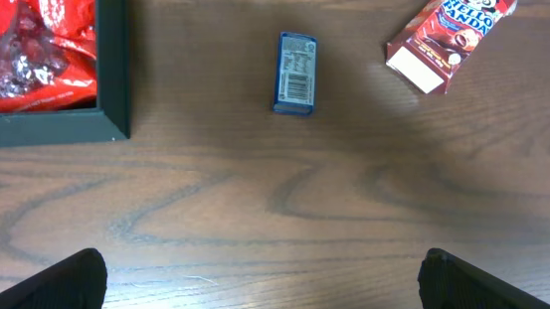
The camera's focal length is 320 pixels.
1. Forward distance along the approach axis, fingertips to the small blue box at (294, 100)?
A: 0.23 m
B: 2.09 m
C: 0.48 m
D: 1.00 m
A
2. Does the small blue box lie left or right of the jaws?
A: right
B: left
A
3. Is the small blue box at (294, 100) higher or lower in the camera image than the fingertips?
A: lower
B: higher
B
